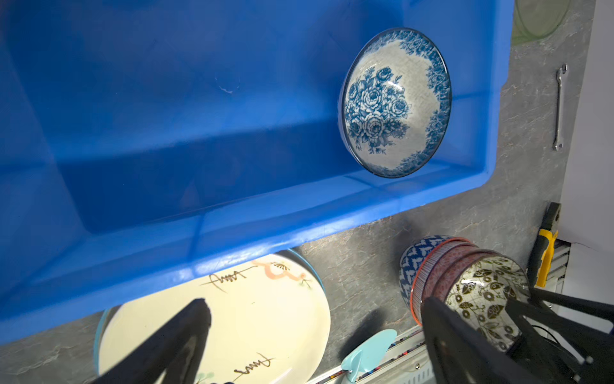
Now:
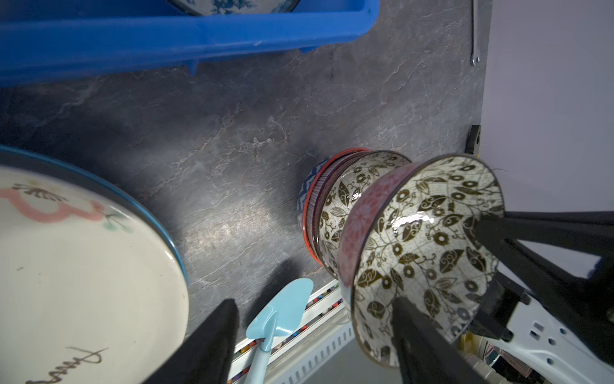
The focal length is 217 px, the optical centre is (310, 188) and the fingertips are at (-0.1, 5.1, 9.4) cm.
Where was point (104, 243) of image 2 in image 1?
[293, 293]
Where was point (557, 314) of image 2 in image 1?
out of view
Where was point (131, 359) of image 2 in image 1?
[284, 368]
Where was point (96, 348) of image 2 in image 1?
[269, 357]
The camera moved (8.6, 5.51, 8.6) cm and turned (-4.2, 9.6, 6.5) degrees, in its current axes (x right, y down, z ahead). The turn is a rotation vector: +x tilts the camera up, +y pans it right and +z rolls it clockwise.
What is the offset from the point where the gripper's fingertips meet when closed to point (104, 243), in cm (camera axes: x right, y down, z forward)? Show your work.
In image 1: (293, 293)
Lens distortion: small
Corrected for the turn = (293, 293) rotated by (4.2, -9.6, -6.5) degrees = (268, 279)
Parallax in x = 268 - 104 = 164 px
Pixels from centre = 268 - 310 = -42 px
Depth = (focal length * move right - pixels from centre * move ahead) / parallax = (217 * 8.6 - (-42) * 8.6) / 164 = (1866.2 - (-361.2)) / 164 = 2227.4 / 164 = 13.6 cm
Right of the camera ≈ -13.0 cm
Down from the camera ≈ 3.3 cm
From the fingertips = (right, down, depth) - fingertips = (-13.0, 3.3, 13.6) - (-0.1, 5.1, 9.4) = (-12.9, -1.8, 4.2) cm
Would the fingertips close on that exact spot? no
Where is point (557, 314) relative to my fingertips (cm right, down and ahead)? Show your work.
In image 1: out of view, so can't triangulate
Estimated depth ≈ 12.2 cm
Right of the camera ≈ 13.9 cm
Down from the camera ≈ 6.7 cm
From the fingertips = (right, down, depth) - fingertips = (13.9, 6.7, 12.2) - (-0.1, 5.1, 9.4) = (14.0, 1.6, 2.8) cm
Would the fingertips close on that exact spot? no
